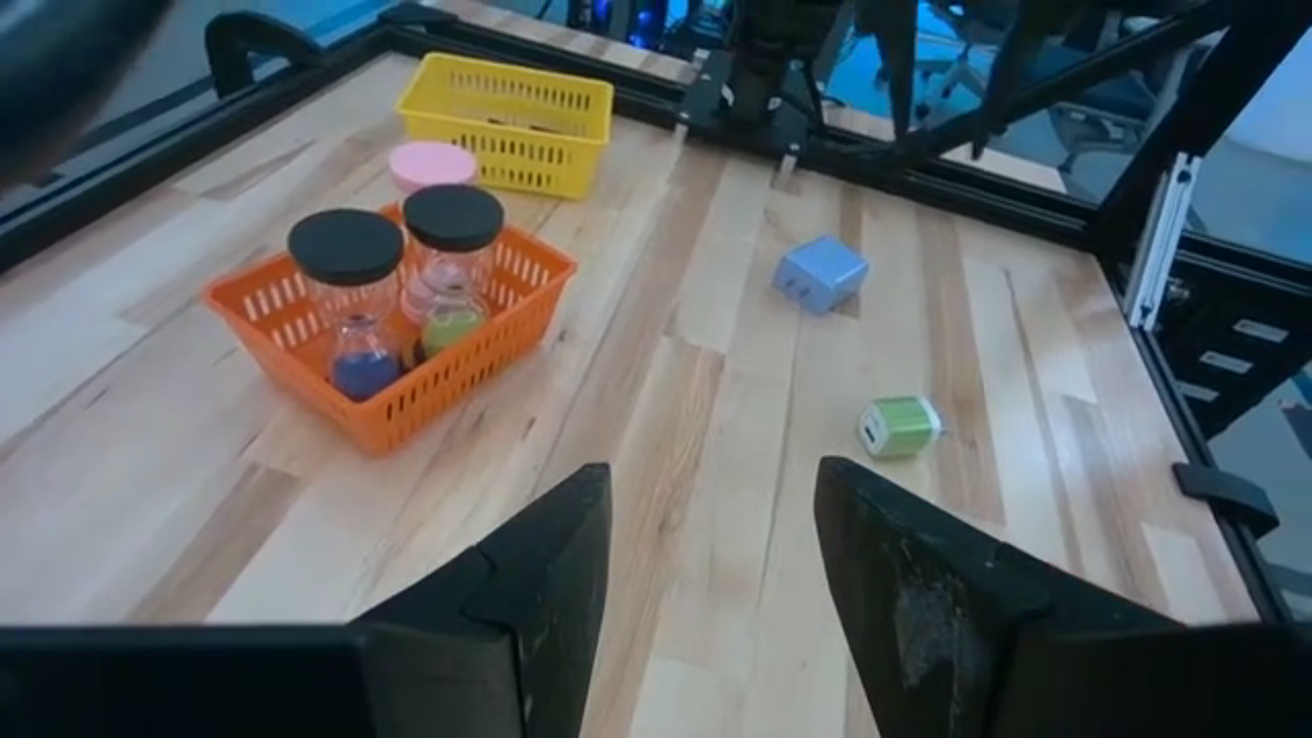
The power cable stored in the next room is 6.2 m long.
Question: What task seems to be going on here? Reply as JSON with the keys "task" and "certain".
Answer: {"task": "possibly sorting items on a table into baskets", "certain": false}

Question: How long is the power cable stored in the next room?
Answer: The power cable stored in the next room is 6.2 m long.

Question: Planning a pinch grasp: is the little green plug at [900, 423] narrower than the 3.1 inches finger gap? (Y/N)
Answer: Y.

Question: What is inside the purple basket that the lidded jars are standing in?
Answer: The basket holding the lidded jars is orange, not purple.

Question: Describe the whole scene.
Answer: A gripper with two black jaws is over a light wooden tabletop with a black frame around it. On the left are an orange basket holding clear jars with black and pink lids, and a yellow basket behind it. A pale blue plug-in adapter and a smaller green and white one lie on the open part of the table.

